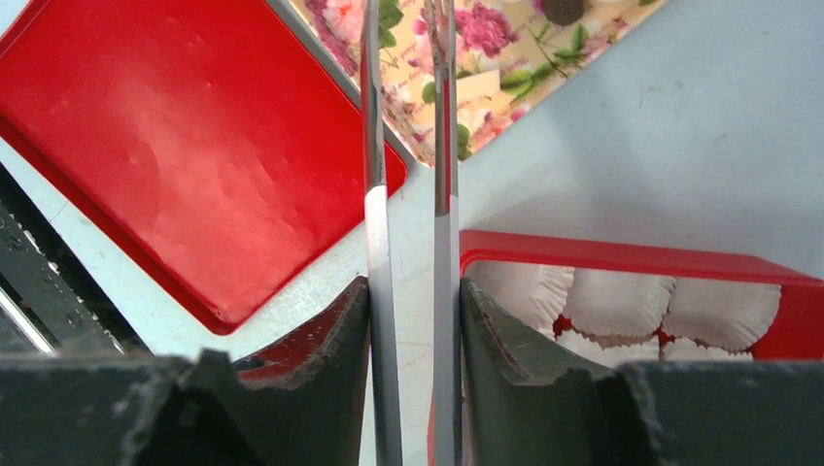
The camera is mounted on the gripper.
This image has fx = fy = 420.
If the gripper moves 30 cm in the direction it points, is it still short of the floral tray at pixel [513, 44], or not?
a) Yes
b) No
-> b
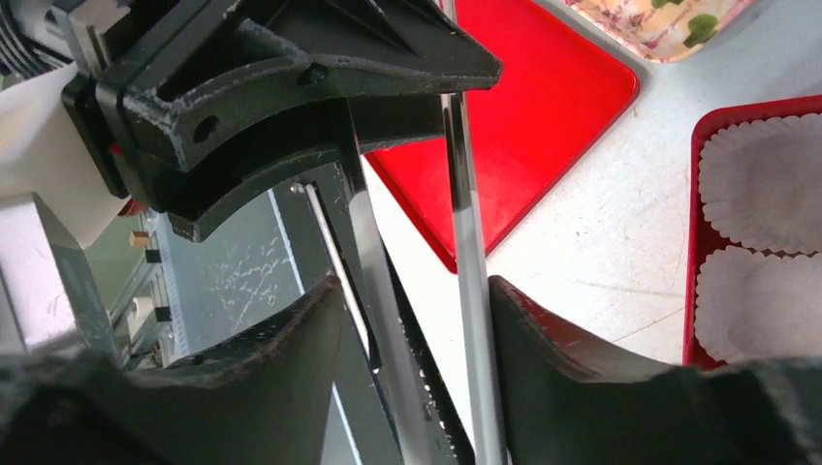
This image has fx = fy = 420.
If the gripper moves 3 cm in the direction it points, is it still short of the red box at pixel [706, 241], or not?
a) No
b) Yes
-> b
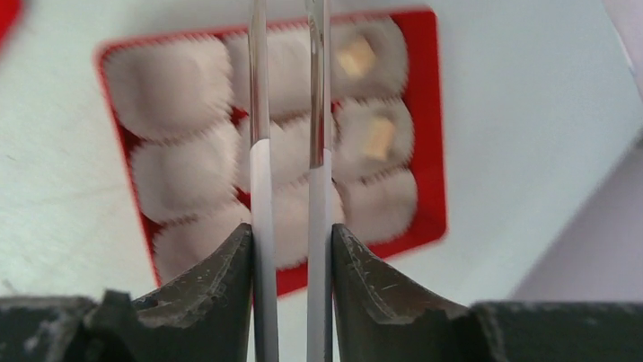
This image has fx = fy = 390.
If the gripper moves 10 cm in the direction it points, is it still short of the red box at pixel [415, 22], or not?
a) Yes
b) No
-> a
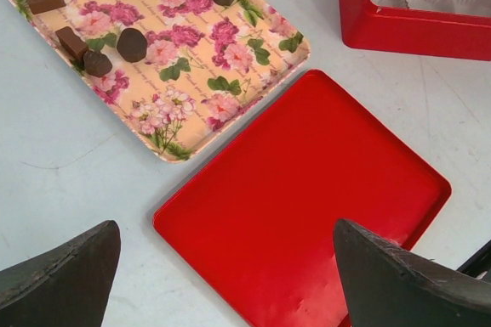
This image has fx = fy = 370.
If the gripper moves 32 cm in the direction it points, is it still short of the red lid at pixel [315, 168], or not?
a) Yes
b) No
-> b
